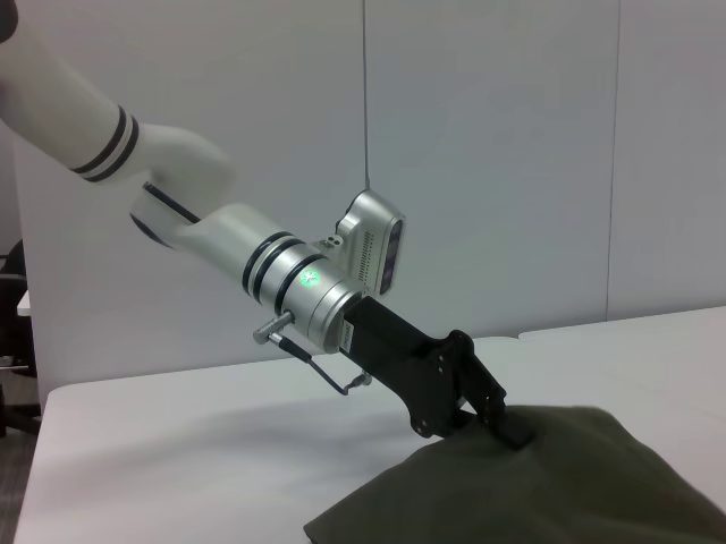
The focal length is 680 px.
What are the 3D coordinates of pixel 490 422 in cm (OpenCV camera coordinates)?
(8.4, 10.3, 47.7)

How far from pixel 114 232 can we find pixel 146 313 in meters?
0.10

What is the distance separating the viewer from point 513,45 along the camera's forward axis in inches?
36.87

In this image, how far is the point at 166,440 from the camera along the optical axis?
63.2 centimetres

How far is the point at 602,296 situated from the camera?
1.06 m

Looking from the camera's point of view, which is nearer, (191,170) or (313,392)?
(191,170)

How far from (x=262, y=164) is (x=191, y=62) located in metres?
0.14

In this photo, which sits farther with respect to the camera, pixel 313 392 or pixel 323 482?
pixel 313 392

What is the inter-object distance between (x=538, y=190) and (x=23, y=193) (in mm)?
663

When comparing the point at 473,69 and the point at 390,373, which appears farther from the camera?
the point at 473,69

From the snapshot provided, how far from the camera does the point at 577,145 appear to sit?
3.281 feet

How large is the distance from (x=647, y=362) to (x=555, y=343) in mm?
126

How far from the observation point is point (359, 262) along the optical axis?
22.97 inches

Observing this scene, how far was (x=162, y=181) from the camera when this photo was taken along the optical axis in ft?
1.78

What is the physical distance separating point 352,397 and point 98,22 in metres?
0.49

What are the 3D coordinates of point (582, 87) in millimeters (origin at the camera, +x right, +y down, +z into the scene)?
(303, -265, 985)

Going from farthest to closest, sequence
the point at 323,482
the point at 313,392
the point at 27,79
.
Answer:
the point at 313,392
the point at 323,482
the point at 27,79

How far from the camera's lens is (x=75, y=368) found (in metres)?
0.80

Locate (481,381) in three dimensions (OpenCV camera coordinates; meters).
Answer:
(0.078, 0.075, 0.479)

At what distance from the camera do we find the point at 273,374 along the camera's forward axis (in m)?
0.83

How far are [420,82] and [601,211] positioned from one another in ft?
1.15

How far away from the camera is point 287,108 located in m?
0.85

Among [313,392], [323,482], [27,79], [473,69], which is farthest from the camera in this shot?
[473,69]
